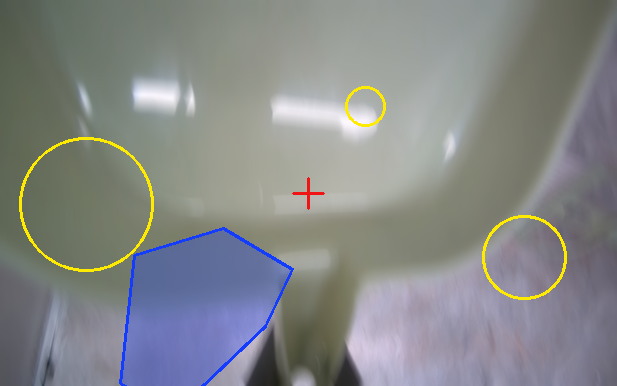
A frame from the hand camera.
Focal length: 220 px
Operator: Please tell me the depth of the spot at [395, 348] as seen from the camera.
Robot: 288 mm
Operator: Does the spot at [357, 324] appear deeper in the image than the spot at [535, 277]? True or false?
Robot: false
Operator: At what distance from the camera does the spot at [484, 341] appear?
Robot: 305 mm
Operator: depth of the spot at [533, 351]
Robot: 313 mm
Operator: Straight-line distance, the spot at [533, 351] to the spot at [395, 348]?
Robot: 217 mm
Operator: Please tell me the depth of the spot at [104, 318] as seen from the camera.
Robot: 250 mm
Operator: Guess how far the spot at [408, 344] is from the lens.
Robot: 291 mm
